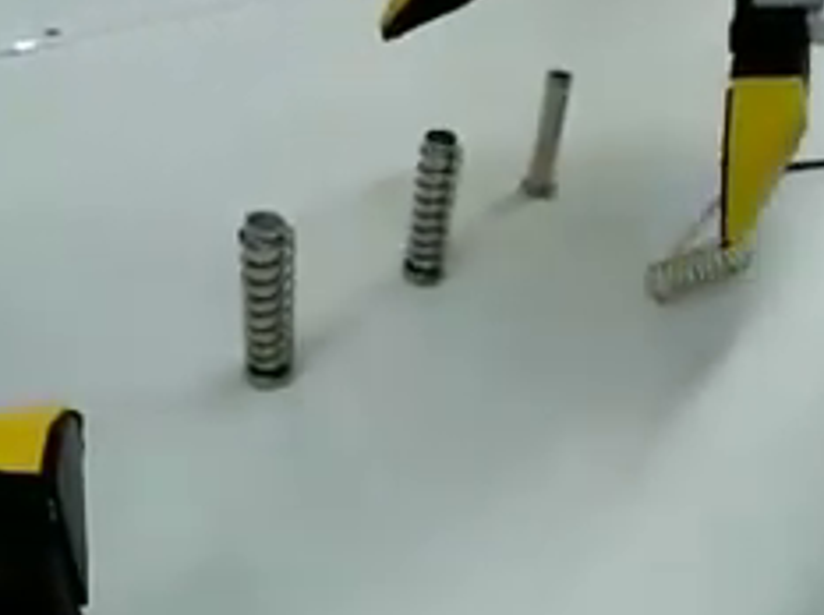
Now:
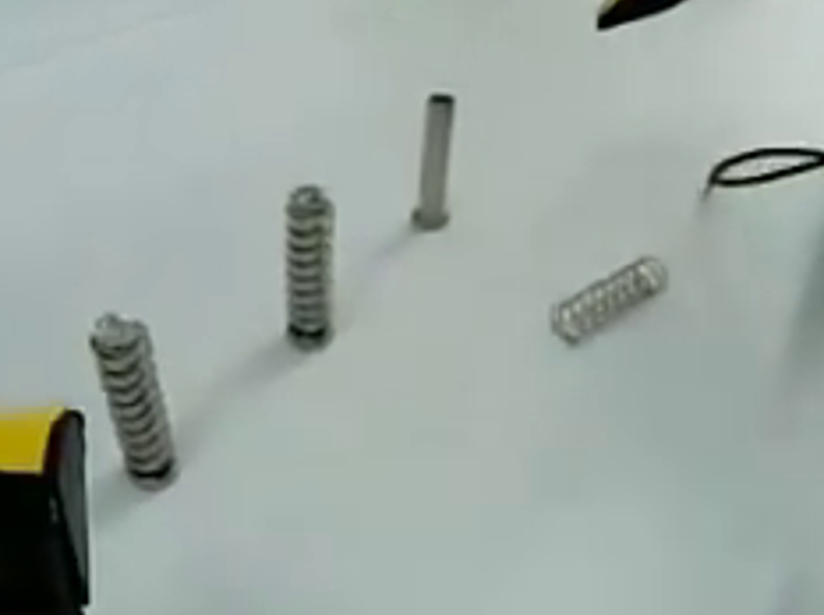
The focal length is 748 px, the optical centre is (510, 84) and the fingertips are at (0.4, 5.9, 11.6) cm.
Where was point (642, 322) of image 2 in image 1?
[729, 293]
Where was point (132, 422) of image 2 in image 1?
[261, 319]
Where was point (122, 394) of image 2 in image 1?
[259, 287]
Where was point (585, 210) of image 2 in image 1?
[682, 193]
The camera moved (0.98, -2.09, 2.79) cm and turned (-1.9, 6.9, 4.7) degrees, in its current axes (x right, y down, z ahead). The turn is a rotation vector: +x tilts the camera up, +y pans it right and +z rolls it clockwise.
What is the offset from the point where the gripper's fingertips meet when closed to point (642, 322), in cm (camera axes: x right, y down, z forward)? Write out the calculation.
Same point in image 1: (729, 293)
Lens distortion: noticeable, but triangulation still works here
With the camera's turn undone = (729, 293) rotated by (1.9, -6.9, -4.7) degrees = (647, 247)
Shift in y = 247 - 322 = -75 px
Pixels from centre = 247 - 84 = 163 px
Depth = (focal length * move down - pixels from centre * move ahead) / shift = (748 * (-2.09) - 163 * 2.79) / (-75) = (-1563.32 - 454.77) / (-75) = -2018.09 / (-75) = 26.9 cm
Right of the camera ≈ 5.0 cm
Down from the camera ≈ 9.0 cm
From the fingertips = (right, down, depth) - fingertips = (5.0, 9.0, 26.9) - (0.4, 5.9, 11.6) = (4.6, 3.1, 15.3) cm
Between the fingers? no
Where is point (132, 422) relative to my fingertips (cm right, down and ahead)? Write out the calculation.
Same point in image 1: (261, 319)
Lens distortion: too large to triangulate
Estimated depth ≈ 16.2 cm
Right of the camera ≈ -9.8 cm
Down from the camera ≈ 8.8 cm
From the fingertips = (right, down, depth) - fingertips = (-9.8, 8.8, 16.2) - (0.4, 5.9, 11.6) = (-10.2, 2.9, 4.6) cm
Between the fingers? no
